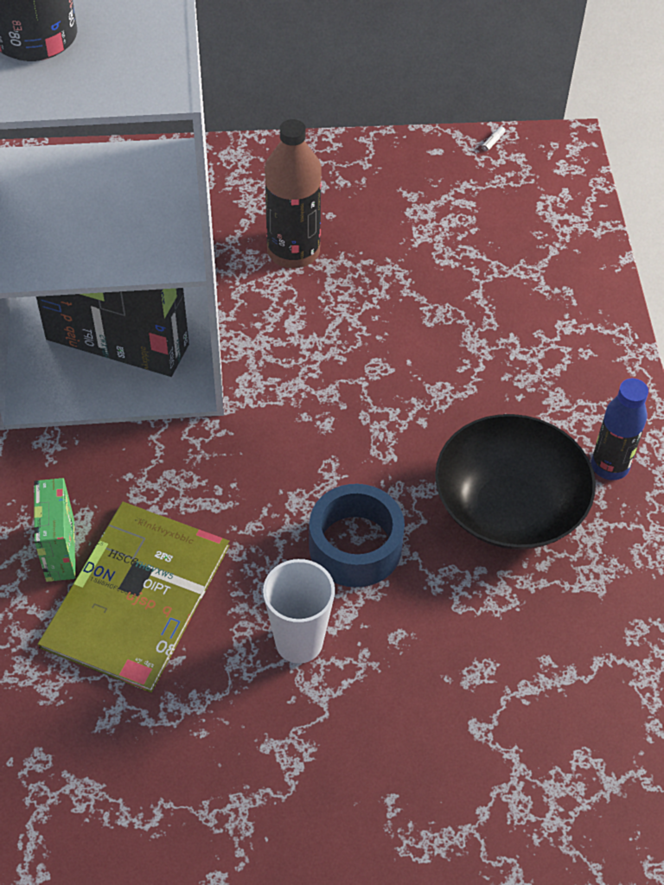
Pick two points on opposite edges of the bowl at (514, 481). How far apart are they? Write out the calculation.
Physical size ≈ 17.1 cm
Edges: (436, 481), (595, 481)
Size in the image = 595 − 436 = 159 px
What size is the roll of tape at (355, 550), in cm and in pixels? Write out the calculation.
Physical size ≈ 11.1 cm
Edges: (354, 587), (358, 484)
Size in the image = √((358 − 354)² + (587 − 484)²) = 103 px
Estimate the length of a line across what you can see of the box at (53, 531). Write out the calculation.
Physical size ≈ 10.9 cm
Edges: (52, 479), (55, 580)
Size in the image = √((55 − 52)² + (580 − 479)²) = 101 px
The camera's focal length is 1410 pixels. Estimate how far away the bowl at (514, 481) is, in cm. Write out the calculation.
Distance = focal length × physical size / size in the image = 1410 × 17.1 / 159 = 151.6 cm
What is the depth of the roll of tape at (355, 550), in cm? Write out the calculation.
Distance = focal length × physical size / size in the image = 1410 × 11.1 / 103 = 152.0 cm
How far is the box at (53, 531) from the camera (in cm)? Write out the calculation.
Distance = focal length × physical size / size in the image = 1410 × 10.9 / 101 = 152.2 cm
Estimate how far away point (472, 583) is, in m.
1.498
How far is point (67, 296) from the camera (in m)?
1.586
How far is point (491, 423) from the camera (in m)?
1.563
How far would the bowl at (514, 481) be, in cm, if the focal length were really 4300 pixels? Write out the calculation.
Distance = focal length × physical size / size in the image = 4300 × 17.1 / 159 = 462.5 cm
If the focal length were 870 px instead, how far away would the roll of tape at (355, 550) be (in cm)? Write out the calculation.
Distance = focal length × physical size / size in the image = 870 × 11.1 / 103 = 93.8 cm
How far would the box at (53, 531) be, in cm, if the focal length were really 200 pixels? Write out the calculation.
Distance = focal length × physical size / size in the image = 200 × 10.9 / 101 = 21.6 cm
